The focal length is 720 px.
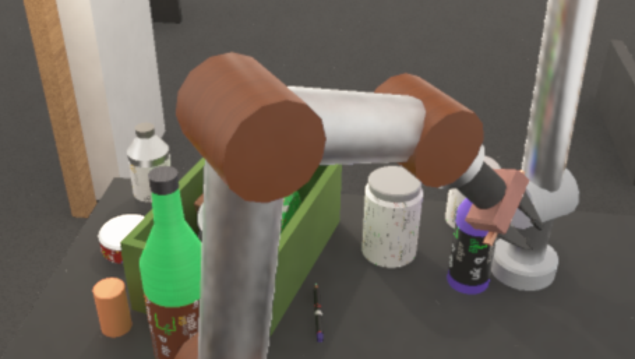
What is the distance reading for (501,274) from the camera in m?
1.046

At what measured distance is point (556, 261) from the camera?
41.12 inches

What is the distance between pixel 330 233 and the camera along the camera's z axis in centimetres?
113.7

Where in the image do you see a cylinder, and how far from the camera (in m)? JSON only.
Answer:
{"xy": [112, 308], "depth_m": 0.930}

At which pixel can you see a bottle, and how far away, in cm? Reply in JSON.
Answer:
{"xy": [170, 275], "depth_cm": 77.4}

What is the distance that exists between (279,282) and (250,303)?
30.5cm

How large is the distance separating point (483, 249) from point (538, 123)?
0.618ft

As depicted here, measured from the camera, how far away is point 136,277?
96.1 centimetres

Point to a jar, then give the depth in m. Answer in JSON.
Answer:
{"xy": [391, 217], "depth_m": 1.022}

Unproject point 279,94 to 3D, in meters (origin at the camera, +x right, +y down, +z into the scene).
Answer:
(-0.028, -0.064, 0.545)

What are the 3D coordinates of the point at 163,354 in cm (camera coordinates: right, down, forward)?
(-18.0, 20.4, 84.4)

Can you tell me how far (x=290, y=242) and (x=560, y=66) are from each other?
0.408 meters

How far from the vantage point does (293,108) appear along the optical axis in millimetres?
545

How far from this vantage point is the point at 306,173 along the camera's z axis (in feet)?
1.917

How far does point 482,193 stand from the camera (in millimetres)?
817

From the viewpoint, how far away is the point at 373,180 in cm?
103.3

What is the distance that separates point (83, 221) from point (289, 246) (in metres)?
1.940
